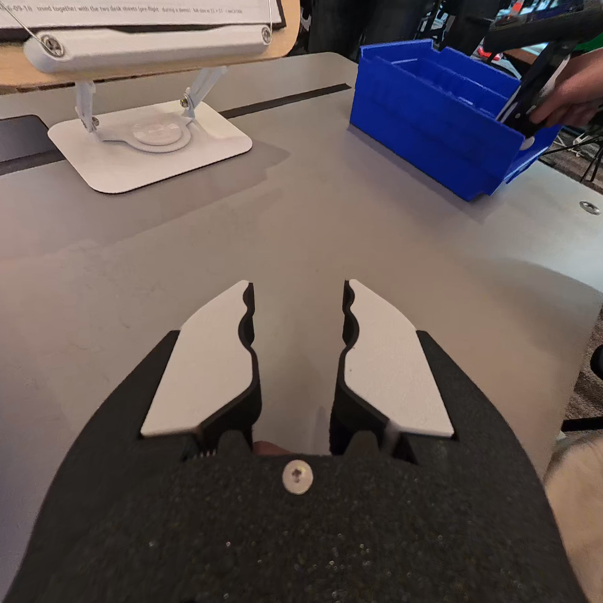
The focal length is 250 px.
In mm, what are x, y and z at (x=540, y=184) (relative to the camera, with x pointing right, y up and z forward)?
(438, 215, 463)

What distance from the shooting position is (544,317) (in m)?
0.295

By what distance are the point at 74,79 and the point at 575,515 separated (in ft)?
1.987

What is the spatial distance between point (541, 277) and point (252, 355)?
417mm

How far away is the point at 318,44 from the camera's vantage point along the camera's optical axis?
106.2 cm

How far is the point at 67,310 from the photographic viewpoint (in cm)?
21.7

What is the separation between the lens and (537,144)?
0.435m

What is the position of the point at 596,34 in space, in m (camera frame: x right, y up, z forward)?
(0.343, 0.311, 0.294)

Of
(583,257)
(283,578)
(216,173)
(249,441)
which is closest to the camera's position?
(283,578)

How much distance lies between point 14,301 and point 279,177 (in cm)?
31.0

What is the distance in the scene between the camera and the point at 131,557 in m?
0.040

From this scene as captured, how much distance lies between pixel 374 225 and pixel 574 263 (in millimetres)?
294

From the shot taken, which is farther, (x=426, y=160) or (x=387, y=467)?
(x=426, y=160)

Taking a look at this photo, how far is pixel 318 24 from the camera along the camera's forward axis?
3.332ft

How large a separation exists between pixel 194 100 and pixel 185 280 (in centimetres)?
29.9

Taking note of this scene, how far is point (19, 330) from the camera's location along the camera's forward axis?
203 mm

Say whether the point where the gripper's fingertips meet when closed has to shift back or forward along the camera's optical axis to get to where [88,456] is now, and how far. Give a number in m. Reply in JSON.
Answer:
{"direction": "back", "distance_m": 0.087}

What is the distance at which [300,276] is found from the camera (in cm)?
27.3

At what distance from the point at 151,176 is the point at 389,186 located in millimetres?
329

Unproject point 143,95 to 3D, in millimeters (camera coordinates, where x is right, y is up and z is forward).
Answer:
(-259, 337, 414)

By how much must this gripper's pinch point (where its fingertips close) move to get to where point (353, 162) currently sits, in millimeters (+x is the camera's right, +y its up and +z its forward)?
(86, 215, 265)

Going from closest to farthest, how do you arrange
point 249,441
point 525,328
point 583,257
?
1. point 249,441
2. point 525,328
3. point 583,257

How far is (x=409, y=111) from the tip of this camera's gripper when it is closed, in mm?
403

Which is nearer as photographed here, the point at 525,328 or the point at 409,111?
the point at 525,328

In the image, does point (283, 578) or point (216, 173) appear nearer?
point (283, 578)

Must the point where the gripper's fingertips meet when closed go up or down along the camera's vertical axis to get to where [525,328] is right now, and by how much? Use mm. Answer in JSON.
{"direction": "down", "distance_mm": 40}

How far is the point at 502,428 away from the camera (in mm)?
62
